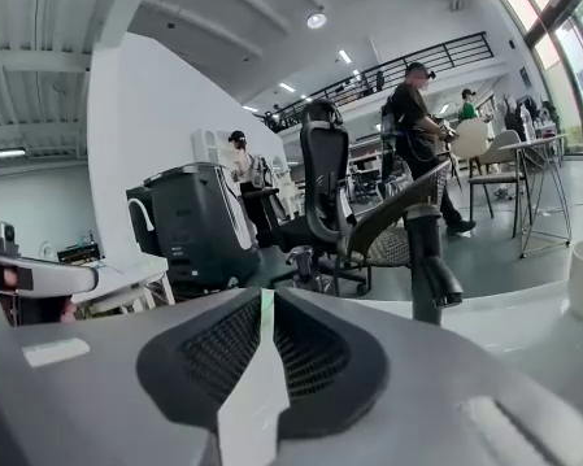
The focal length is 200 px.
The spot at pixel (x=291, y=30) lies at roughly 403 cm from the camera.
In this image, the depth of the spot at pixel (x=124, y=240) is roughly 114 cm.
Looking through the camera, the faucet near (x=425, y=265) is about 22 cm away.
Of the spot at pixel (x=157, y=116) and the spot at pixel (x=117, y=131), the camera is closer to the spot at pixel (x=117, y=131).
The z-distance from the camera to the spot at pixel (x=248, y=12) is 318 cm.
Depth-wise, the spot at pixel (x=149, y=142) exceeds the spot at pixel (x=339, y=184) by 83 cm.
